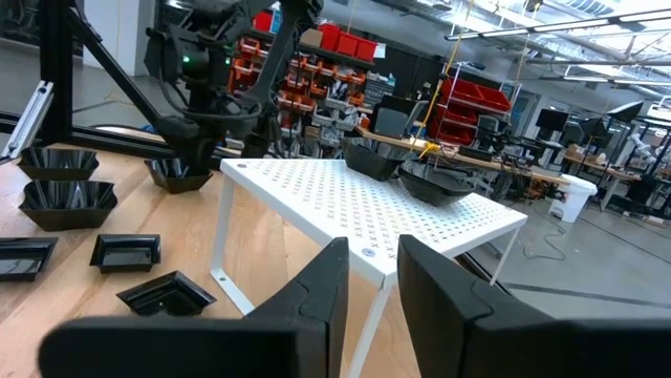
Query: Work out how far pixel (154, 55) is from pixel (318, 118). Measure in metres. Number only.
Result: 2.004
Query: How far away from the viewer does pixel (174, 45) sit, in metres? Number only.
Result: 0.458
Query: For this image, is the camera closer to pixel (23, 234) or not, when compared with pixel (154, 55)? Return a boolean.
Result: True
